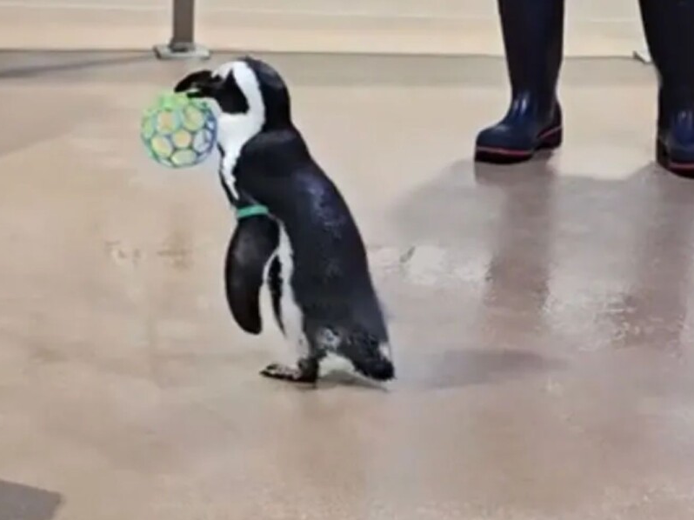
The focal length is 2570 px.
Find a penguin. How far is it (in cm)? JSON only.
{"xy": [290, 231], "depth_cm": 353.7}
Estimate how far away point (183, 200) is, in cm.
458.6
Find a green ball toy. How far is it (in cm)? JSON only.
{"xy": [178, 130], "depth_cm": 356.5}
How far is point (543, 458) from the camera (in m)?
3.436
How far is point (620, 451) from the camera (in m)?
3.471
